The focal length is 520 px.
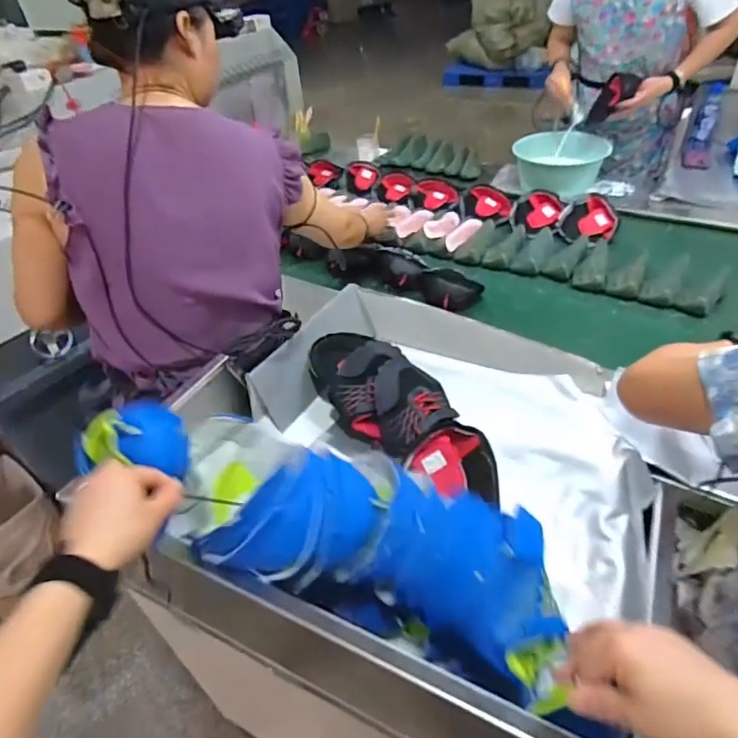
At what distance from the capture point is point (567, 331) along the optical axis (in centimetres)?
128.7

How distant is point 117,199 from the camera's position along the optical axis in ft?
2.521

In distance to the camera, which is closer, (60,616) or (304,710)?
(60,616)

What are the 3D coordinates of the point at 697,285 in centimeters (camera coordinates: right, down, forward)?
(79.1, -20.1, 124.6)

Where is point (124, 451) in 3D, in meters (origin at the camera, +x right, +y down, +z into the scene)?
(-0.225, 0.076, 0.476)

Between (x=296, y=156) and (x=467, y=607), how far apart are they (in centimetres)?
80.8

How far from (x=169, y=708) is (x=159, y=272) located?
112.3 cm

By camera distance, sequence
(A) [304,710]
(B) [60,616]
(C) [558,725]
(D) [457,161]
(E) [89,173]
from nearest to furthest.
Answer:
1. (B) [60,616]
2. (C) [558,725]
3. (E) [89,173]
4. (A) [304,710]
5. (D) [457,161]

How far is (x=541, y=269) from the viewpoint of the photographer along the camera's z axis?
1.389 metres

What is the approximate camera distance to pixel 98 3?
74.4cm

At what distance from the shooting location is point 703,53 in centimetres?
158.9

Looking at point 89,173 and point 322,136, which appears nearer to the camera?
point 89,173

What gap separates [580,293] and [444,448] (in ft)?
2.442

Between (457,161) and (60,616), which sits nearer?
(60,616)

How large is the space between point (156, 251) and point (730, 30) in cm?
176.6

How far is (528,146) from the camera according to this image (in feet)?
5.924

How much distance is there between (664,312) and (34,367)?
5.087ft

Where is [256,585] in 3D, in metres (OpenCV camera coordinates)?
(-0.121, 0.232, 0.555)

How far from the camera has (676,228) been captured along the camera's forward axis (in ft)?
5.134

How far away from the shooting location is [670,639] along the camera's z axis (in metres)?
0.365

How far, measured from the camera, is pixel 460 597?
50.4 centimetres

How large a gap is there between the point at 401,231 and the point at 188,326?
95.9cm

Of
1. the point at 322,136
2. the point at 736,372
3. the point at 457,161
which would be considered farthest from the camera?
the point at 322,136
